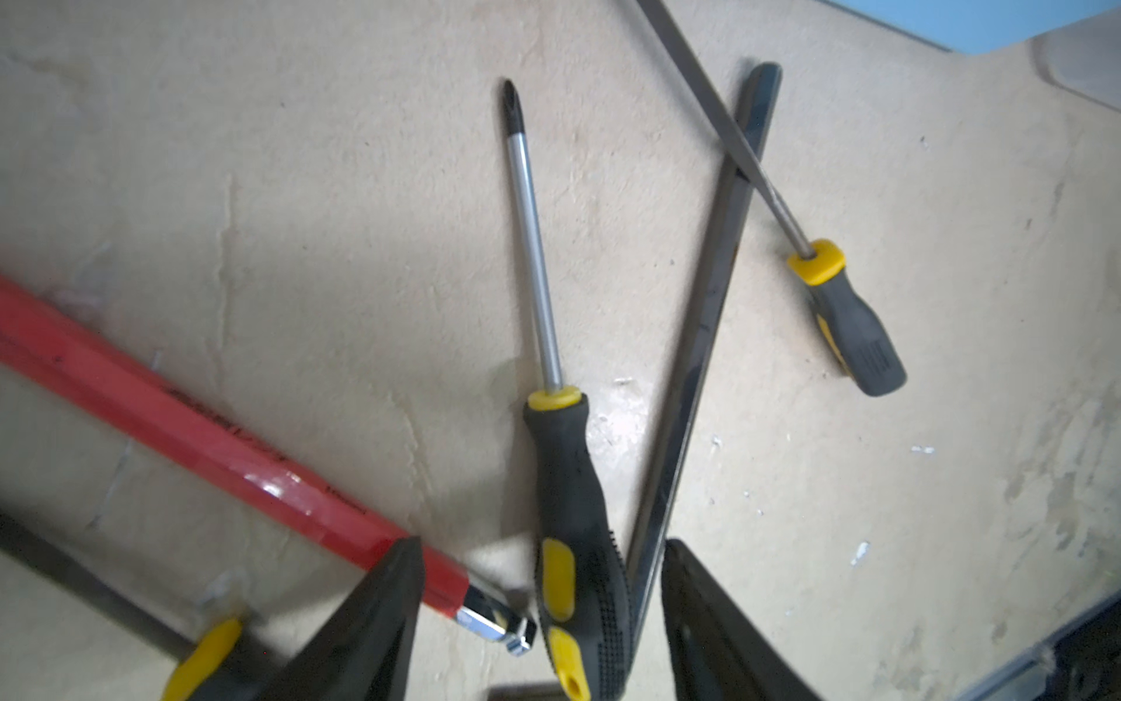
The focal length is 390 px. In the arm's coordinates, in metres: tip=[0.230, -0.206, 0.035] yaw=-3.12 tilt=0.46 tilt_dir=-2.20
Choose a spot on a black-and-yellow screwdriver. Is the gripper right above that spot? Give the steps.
Black-and-yellow screwdriver: pixel (581, 575)
Spot straight below the gripper: (512, 513)
Gap right in the image ≈ 0.014 m
Gap up in the image ≈ -0.009 m
Image right, in the arm's axes = (cos(yaw), sin(yaw)) = (cos(-3.12), sin(-3.12)) = (-1.000, -0.022)
Image up, in the arm's axes = (-sin(yaw), cos(yaw)) = (0.022, -1.000)
Move = gap right * image right + gap up * image up = 0.014 * (-1.000, -0.022) + (-0.009) * (0.022, -1.000) = (-0.014, 0.009) m
Target = tip + move = (0.230, -0.206) + (-0.014, 0.009) = (0.216, -0.197) m
Distance to move = sqrt((-0.014)^2 + 0.009^2) = 0.017 m
Lined up (within 0.02 m)? 0.017 < 0.02, so yes
